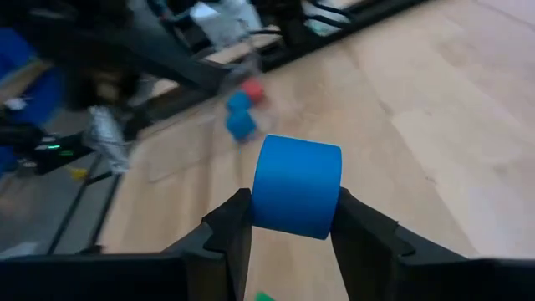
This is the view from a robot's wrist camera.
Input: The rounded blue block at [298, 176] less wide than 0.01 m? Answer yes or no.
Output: No.
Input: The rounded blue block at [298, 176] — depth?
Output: 0.095 m.
